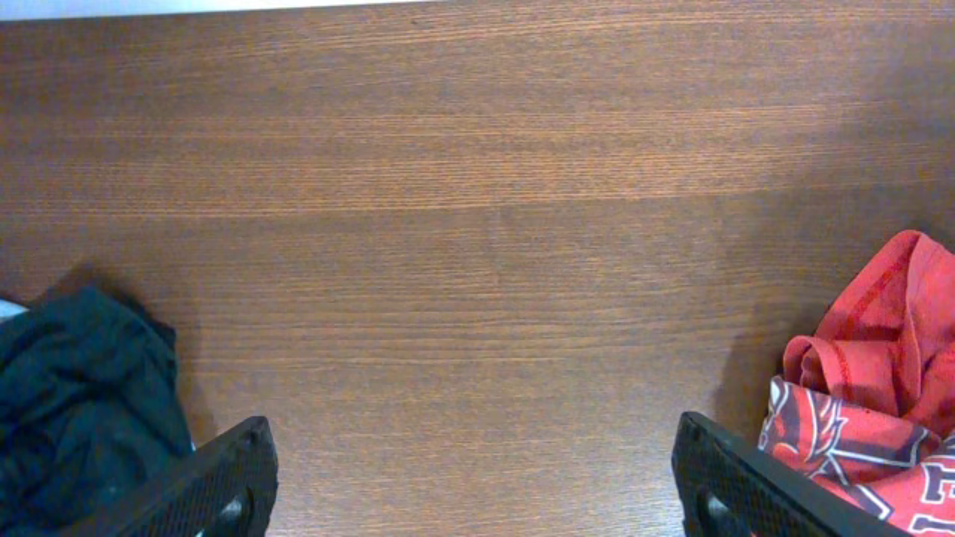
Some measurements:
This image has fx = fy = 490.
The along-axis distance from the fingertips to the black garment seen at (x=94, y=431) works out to 145 millimeters.
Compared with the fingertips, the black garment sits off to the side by 232 millimeters to the left.
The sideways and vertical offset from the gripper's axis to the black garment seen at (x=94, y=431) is 232 millimeters to the left and 144 millimeters down.
